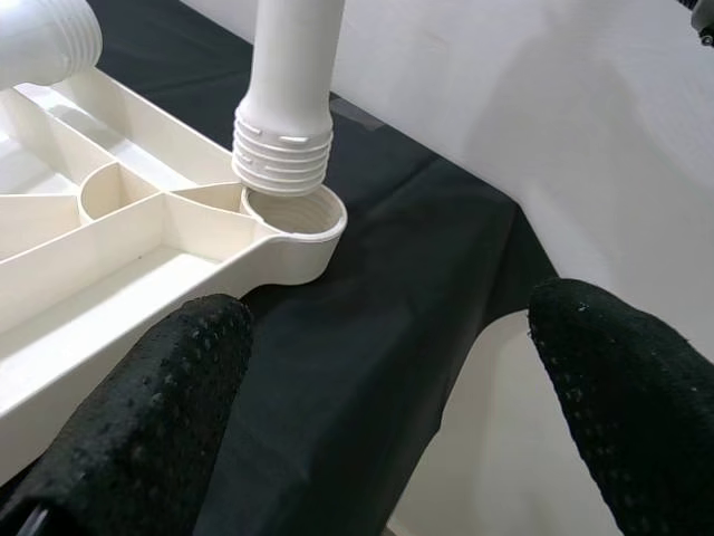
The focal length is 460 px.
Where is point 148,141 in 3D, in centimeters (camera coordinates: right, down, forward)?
(-13.5, -8.2, 28.9)

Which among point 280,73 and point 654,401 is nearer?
point 654,401

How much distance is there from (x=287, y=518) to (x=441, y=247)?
8.05 inches

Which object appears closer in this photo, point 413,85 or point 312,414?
point 312,414

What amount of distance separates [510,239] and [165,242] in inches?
11.04

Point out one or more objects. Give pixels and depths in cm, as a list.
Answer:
- socket (300, 222): 26.5 cm

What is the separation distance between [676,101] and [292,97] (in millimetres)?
276

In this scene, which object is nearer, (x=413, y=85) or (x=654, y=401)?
(x=654, y=401)

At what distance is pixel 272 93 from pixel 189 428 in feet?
0.585

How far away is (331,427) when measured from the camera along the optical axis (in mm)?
199

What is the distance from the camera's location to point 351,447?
0.652ft

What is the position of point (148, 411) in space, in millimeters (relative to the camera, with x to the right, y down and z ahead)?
(-28, 19, 60)

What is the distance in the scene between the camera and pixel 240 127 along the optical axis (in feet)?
0.735

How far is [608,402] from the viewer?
0.237 feet

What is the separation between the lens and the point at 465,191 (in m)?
0.386

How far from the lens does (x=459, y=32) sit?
0.366m

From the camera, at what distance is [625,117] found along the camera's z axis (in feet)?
1.093

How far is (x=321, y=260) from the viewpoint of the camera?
0.248 meters
